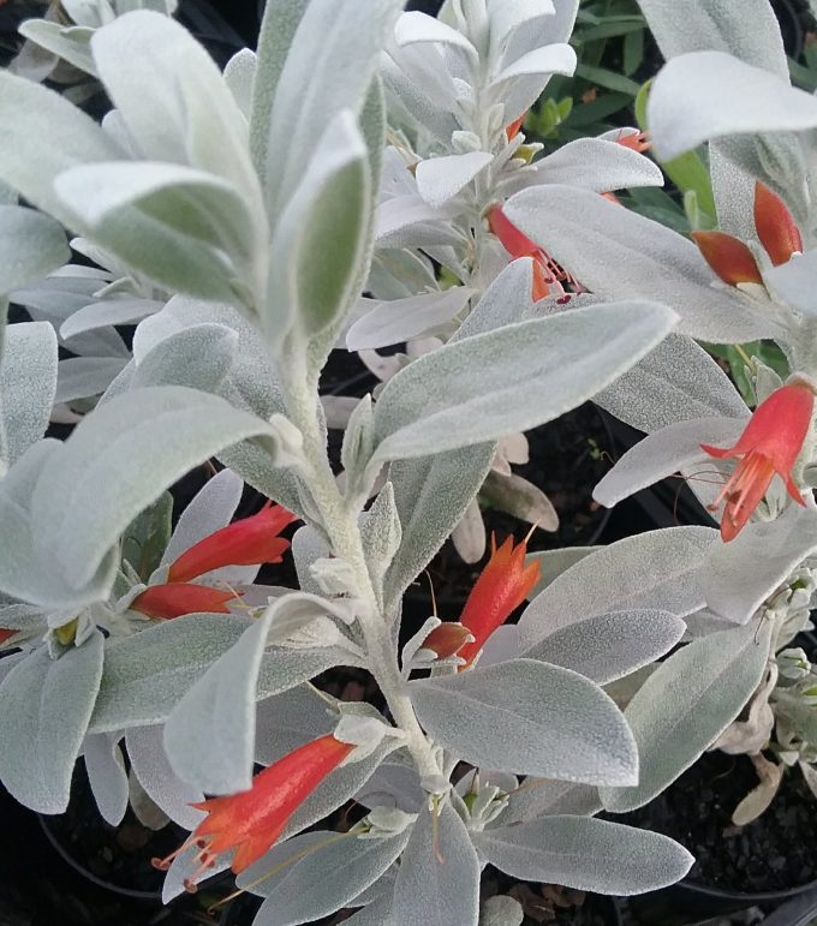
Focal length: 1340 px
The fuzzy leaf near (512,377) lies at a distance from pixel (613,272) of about 37 mm.
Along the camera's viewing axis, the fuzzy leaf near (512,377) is 164 mm out.
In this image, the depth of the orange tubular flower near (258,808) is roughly 190 mm.
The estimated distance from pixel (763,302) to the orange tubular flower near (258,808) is 104 mm.
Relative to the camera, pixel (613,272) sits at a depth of 193 mm.
